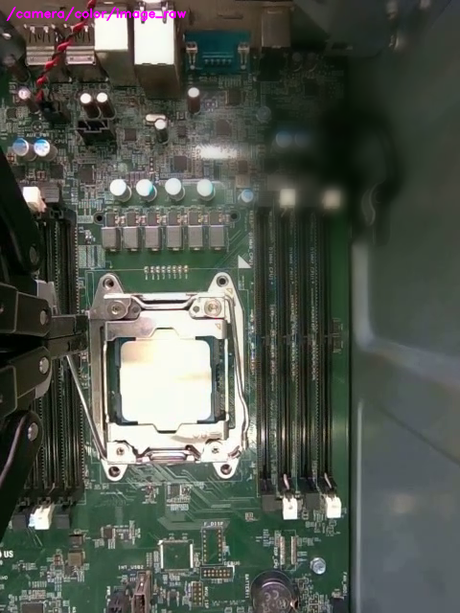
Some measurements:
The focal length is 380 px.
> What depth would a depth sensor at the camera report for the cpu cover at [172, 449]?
18.4 cm
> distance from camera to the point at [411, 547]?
13.5 cm
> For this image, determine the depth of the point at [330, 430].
18.8 cm
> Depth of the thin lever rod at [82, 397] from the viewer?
18.5 cm
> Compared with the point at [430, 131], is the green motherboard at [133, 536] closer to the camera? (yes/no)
No
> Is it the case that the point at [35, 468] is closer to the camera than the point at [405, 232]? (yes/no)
No
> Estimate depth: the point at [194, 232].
18.0 cm
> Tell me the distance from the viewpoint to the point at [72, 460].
18.5 cm
